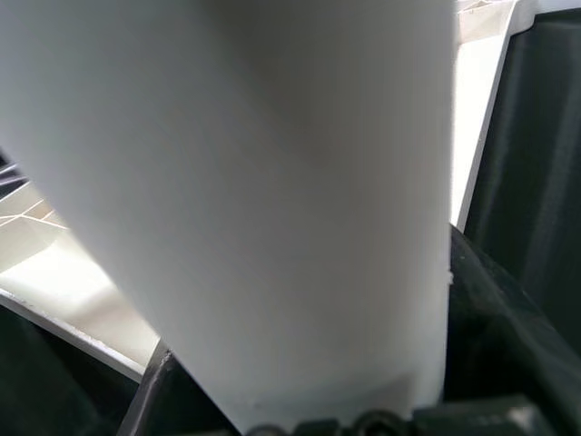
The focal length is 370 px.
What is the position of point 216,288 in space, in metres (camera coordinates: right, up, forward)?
(-0.012, -0.012, 0.057)

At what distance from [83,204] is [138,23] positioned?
0.03m

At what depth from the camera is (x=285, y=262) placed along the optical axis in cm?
5.4

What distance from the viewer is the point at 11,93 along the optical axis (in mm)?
43

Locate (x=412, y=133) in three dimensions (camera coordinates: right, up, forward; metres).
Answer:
(0.017, 0.011, 0.052)

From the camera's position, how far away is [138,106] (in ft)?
0.14

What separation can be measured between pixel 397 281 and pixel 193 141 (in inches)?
1.52

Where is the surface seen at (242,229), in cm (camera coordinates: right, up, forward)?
(-0.7, -0.2, 5.1)

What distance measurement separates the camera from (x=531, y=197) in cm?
25.1

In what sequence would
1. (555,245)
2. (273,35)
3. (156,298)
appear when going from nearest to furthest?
1. (273,35)
2. (156,298)
3. (555,245)

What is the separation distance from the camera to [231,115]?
4.4cm

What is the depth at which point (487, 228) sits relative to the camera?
0.745ft

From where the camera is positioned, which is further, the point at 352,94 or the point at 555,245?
the point at 555,245

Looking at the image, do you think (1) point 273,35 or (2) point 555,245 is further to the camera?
(2) point 555,245

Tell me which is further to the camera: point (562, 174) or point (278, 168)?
point (562, 174)

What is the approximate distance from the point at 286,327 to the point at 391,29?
0.05 metres

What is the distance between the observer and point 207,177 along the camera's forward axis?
0.155ft

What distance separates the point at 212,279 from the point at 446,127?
0.04 metres

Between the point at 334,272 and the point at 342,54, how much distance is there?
0.03 metres

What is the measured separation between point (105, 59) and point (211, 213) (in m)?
0.02

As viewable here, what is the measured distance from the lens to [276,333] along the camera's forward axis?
6.2cm

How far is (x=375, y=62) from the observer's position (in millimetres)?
45

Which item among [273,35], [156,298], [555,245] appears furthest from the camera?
[555,245]
